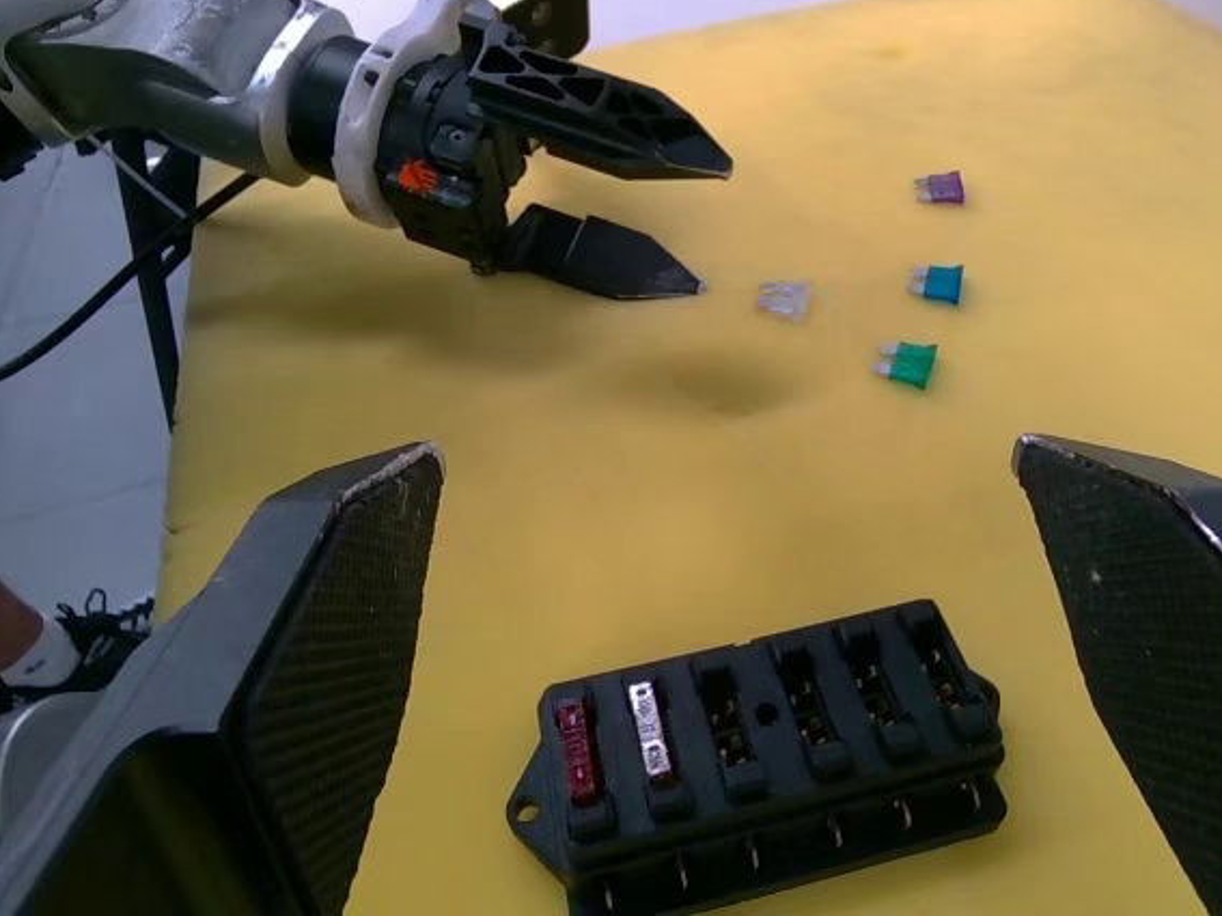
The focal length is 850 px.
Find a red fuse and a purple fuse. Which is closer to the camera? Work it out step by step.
Red fuse: at (580, 753), depth ≈ 16.5 cm
Purple fuse: at (945, 188), depth ≈ 34.6 cm
Compare the depths: 16.5 < 34.6
Closer: red fuse
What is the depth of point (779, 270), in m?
0.317
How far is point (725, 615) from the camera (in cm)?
22.0
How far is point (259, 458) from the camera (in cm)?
26.5
